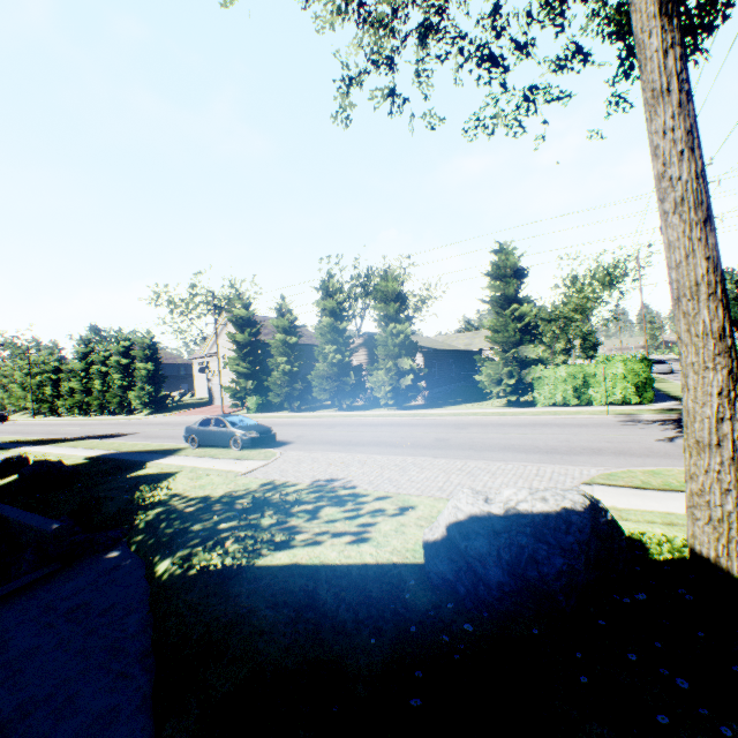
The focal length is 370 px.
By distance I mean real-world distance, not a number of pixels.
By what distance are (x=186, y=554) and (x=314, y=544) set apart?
8.74 feet

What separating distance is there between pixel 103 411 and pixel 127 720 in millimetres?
57506

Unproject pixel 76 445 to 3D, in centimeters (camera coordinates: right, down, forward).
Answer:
(-1852, 486, 2338)

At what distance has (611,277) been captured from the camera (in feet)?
217

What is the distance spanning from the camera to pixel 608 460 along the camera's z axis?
10734 millimetres

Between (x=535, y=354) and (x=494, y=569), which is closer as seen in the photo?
(x=494, y=569)

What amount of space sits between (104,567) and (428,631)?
24.7 ft

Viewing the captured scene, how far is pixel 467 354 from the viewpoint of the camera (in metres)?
43.0

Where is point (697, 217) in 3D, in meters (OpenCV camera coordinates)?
(4.55, -2.10, 5.11)

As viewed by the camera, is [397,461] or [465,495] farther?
[397,461]

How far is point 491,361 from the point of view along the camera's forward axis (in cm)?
2492

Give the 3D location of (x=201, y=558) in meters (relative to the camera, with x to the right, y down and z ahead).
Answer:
(-3.13, 3.54, 6.89)

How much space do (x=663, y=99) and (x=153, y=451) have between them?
2170cm

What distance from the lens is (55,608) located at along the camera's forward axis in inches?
272

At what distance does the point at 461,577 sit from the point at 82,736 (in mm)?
4991

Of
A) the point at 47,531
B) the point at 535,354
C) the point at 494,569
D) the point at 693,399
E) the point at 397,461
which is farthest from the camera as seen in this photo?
the point at 535,354

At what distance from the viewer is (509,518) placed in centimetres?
540

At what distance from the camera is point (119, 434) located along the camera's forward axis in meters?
28.6

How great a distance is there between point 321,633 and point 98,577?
6016 mm

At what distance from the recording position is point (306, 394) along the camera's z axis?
110 feet

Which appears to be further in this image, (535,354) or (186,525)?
(535,354)

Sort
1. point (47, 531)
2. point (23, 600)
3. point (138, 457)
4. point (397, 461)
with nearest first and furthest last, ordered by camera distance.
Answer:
point (23, 600) → point (47, 531) → point (397, 461) → point (138, 457)

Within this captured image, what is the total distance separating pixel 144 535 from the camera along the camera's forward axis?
9.01 metres
